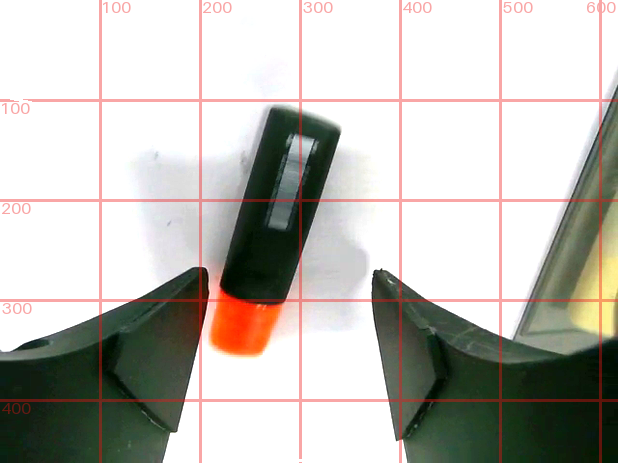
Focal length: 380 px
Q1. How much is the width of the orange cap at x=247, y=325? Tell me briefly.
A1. About 25 millimeters across.

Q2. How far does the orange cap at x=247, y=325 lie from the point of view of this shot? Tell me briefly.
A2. About 154 millimeters from the camera.

